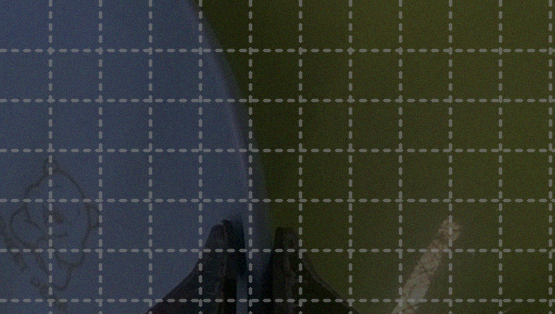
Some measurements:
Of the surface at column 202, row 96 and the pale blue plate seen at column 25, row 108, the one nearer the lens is the surface at column 202, row 96.
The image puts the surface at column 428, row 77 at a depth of 209 mm.
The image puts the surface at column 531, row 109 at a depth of 206 mm.
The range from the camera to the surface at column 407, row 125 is 210 mm.
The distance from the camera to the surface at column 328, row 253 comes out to 213 mm.
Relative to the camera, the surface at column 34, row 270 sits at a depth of 197 mm.
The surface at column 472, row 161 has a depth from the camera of 209 mm.
